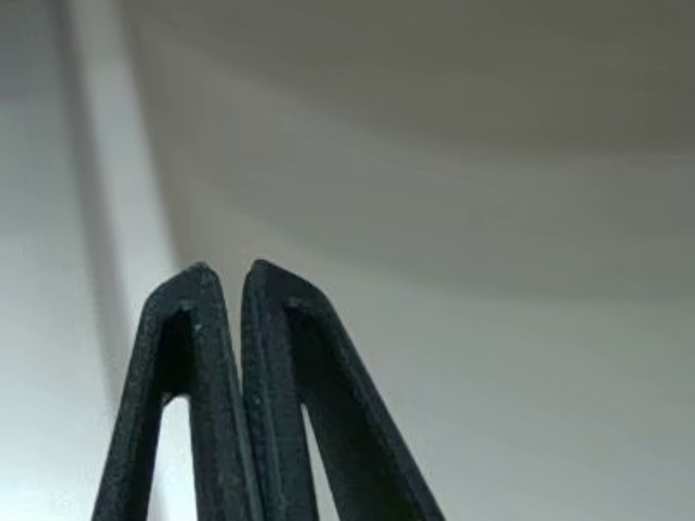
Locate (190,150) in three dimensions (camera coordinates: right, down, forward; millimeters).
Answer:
(-58, -40, 404)

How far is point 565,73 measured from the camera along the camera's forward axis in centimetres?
49.6

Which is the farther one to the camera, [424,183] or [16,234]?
[424,183]

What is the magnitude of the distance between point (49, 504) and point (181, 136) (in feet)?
0.517

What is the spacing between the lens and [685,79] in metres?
0.510

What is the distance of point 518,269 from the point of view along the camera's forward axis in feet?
1.526

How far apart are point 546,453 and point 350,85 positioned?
0.562ft

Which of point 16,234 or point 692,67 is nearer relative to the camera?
point 16,234

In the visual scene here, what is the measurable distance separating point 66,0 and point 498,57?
0.600 feet

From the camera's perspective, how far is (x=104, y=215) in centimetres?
31.7

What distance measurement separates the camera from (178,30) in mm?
437

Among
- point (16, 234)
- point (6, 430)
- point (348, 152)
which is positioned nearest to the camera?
point (6, 430)

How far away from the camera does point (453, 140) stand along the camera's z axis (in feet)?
1.621

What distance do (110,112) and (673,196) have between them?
0.267 meters

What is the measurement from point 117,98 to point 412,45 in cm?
16.5

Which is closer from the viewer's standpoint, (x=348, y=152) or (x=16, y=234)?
(x=16, y=234)

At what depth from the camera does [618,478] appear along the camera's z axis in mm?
394

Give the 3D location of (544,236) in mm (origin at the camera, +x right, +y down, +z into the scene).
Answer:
(77, -9, 483)

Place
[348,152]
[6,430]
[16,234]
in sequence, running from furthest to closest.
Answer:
[348,152] > [16,234] > [6,430]

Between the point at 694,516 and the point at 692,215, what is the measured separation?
0.156 m

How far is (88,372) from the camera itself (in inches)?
13.12

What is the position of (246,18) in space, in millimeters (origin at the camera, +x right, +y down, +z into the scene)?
(-42, -95, 447)

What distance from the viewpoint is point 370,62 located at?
471mm
